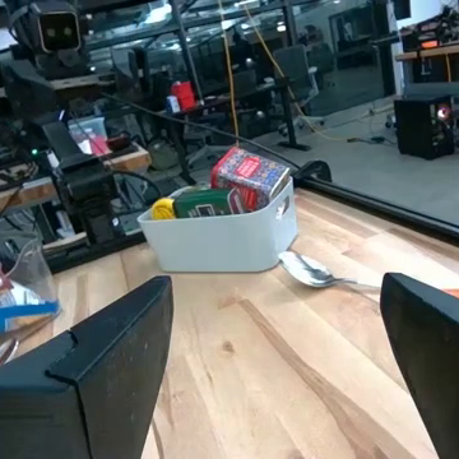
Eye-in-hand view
you're the gripper. is the white bin at (218, 239) less than 230 mm from your fingertips?
Answer:
No
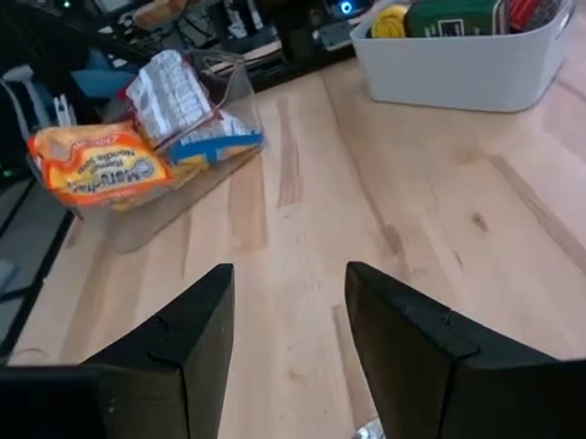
you're the gripper. is the white packet at (169, 89) less than 1000 mm from your fingertips?
Answer:
Yes
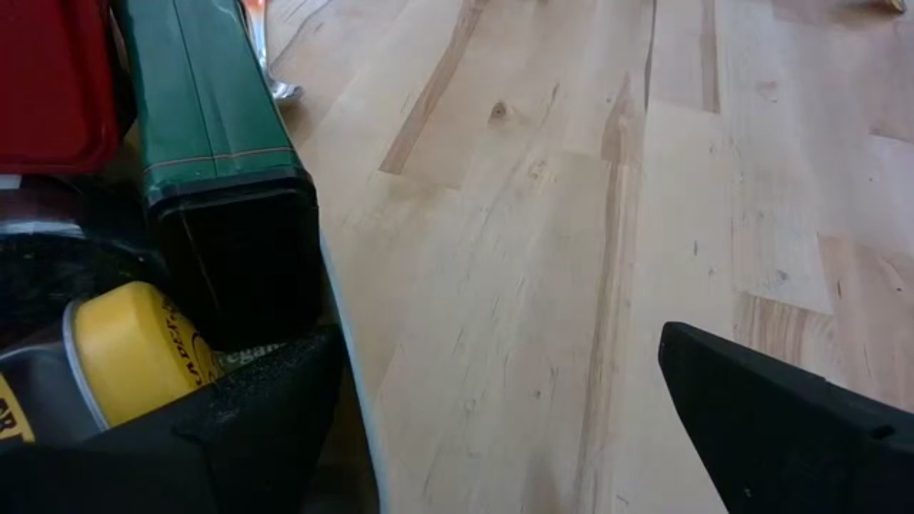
you're the gripper. is the red tin at (52, 72) less than 200 mm from your fingertips?
Answer:
Yes
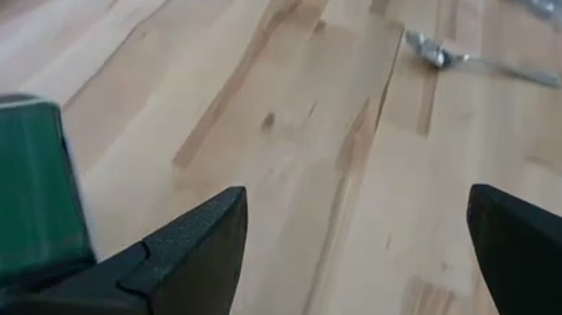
you're the gripper. is the green box at (28, 190) less than 300 mm from your fingertips?
Answer:
Yes
